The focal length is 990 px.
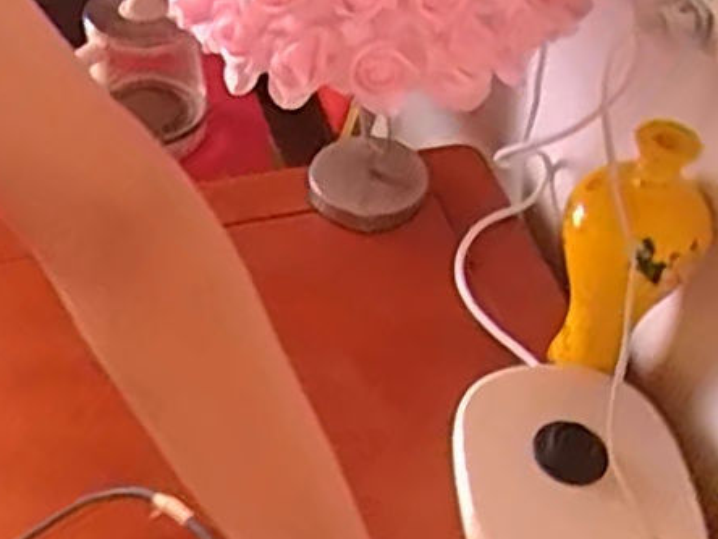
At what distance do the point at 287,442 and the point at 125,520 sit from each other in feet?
1.245

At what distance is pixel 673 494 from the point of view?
73.3 cm

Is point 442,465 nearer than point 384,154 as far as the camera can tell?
Yes

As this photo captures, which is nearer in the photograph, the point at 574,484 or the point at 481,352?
the point at 574,484

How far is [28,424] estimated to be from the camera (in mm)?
751

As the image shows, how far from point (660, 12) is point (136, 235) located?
0.437 metres

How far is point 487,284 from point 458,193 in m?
0.144

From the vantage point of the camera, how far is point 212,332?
0.377m

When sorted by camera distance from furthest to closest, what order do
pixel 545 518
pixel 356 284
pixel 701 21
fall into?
pixel 356 284 → pixel 545 518 → pixel 701 21

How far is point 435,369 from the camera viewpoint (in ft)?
2.745

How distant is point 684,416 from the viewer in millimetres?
804

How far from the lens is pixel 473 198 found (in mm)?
1015

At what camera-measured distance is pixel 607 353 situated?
80.7 cm

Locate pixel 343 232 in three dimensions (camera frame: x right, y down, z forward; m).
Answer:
(-0.016, -0.036, 0.960)

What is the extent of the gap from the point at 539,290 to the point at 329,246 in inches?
7.80

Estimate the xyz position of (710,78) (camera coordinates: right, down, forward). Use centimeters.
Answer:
(22.6, -12.4, 66.0)

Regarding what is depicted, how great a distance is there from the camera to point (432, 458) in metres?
0.774

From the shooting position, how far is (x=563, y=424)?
0.767m

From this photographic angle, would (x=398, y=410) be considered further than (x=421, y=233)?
No

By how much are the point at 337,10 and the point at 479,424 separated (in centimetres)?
33.3

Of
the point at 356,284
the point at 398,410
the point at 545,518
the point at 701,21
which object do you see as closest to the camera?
the point at 701,21

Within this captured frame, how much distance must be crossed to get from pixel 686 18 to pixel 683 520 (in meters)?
0.341

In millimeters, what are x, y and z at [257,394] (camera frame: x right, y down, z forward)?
(-39, 47, 379)
